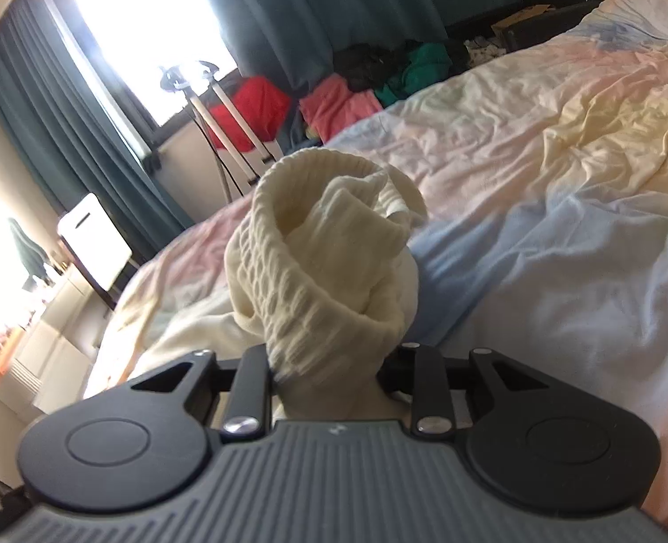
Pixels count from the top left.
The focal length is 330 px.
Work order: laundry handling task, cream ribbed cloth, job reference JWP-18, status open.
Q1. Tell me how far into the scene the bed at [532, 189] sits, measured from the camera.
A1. 11.6 inches.

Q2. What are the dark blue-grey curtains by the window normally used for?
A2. They are normally used to block out light and give privacy.

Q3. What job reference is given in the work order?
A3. The job reference is JWP-18.

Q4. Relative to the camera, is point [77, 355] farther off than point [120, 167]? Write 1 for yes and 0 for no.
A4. 0

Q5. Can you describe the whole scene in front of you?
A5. I'm looking across a bed with rumpled, pastel-coloured bedding, and a bunched-up cream cloth is between the jaws of my gripper. Behind the bed are a bright window with dark curtains, some piled fabrics in red, pink, green and black, and a metal stand. White furniture is visible on the left.

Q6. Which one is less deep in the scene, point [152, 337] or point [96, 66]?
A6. Point [152, 337].

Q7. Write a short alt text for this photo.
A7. A black robot gripper with a bunched cream cloth between its jaws, above a bed in a sunlit room.

